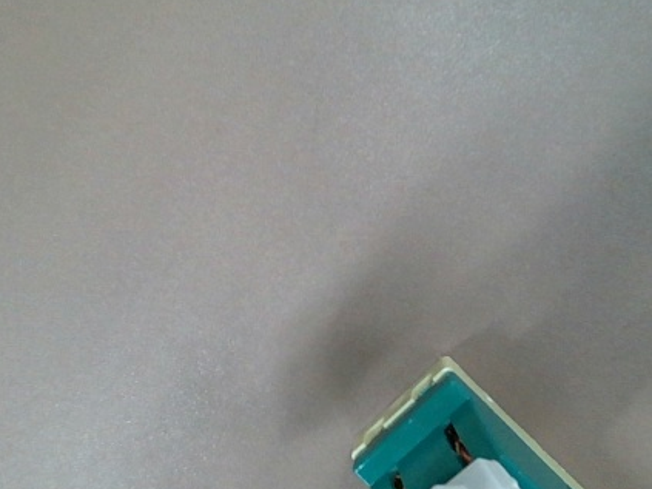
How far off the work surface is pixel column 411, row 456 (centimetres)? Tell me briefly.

Its height is 2.7 cm.

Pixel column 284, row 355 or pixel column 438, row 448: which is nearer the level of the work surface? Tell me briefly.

Pixel column 284, row 355 is lower.

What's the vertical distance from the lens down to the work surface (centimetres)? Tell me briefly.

It's 19.8 cm up.

